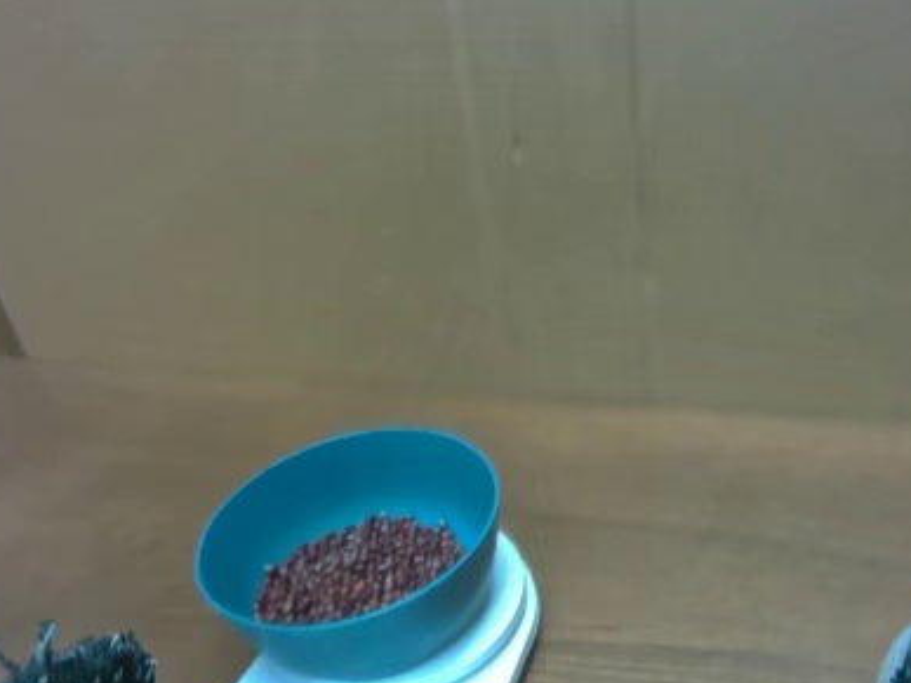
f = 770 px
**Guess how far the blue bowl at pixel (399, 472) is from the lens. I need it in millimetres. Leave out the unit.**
502

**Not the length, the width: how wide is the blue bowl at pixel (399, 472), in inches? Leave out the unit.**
6.4

